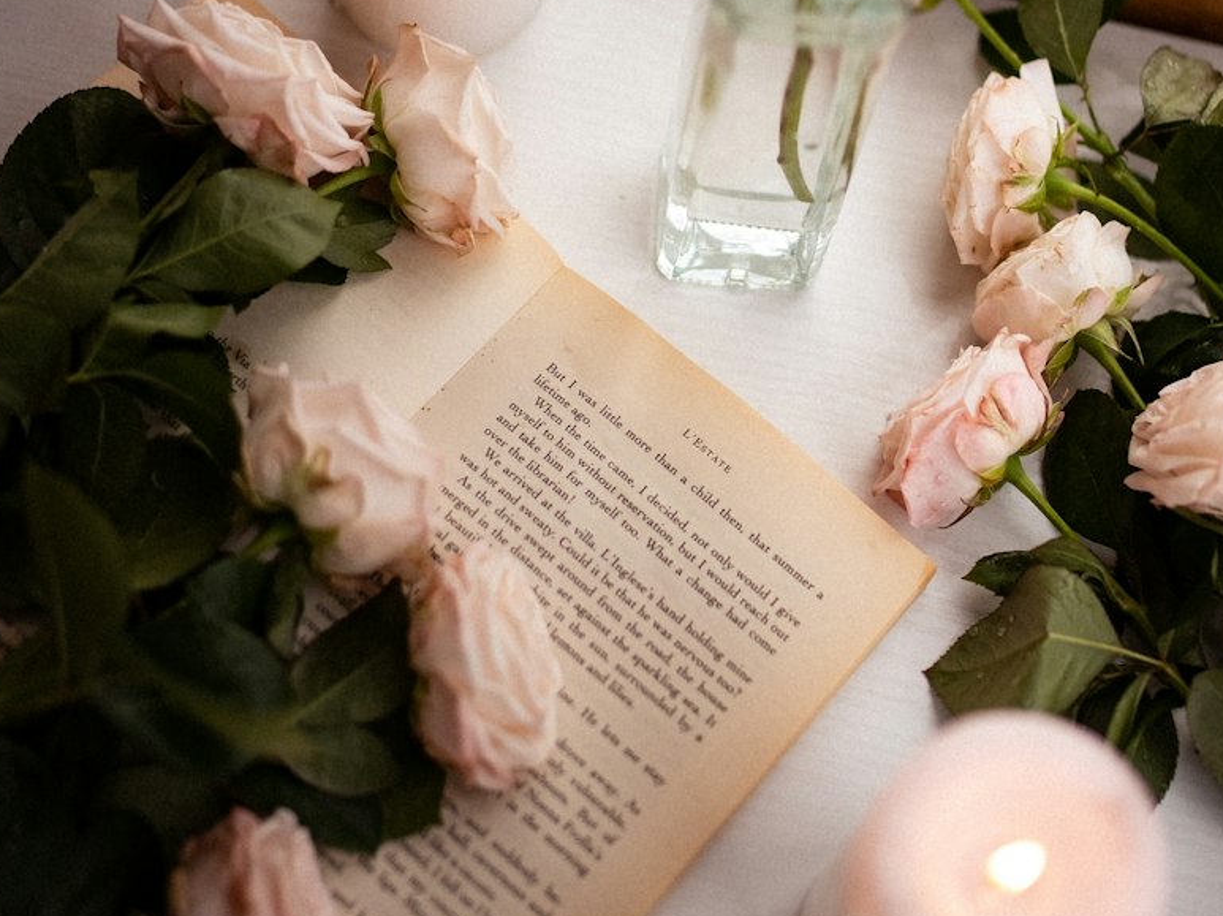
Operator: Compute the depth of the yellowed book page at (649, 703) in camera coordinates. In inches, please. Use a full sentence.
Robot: The yellowed book page at (649, 703) appears at a camera distance of 20.5 in.
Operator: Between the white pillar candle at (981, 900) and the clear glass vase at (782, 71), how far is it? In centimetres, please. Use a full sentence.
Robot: Between the clear glass vase at (782, 71) and the white pillar candle at (981, 900), the distance is 17.9 cm.
